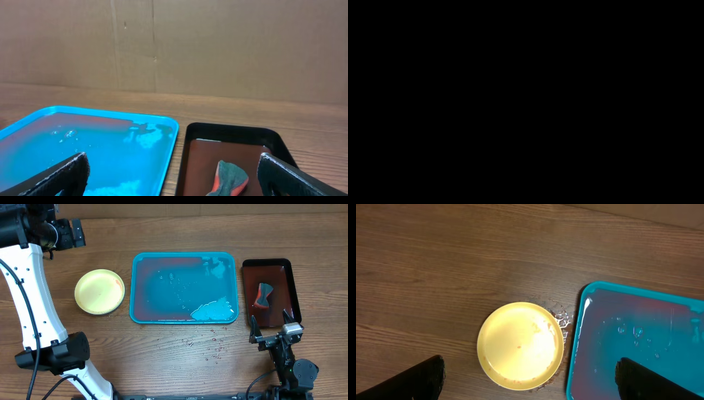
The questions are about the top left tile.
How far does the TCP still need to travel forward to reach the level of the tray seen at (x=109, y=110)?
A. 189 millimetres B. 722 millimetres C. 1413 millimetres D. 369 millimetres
D. 369 millimetres
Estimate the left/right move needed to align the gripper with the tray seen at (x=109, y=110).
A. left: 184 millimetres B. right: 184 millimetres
A. left: 184 millimetres
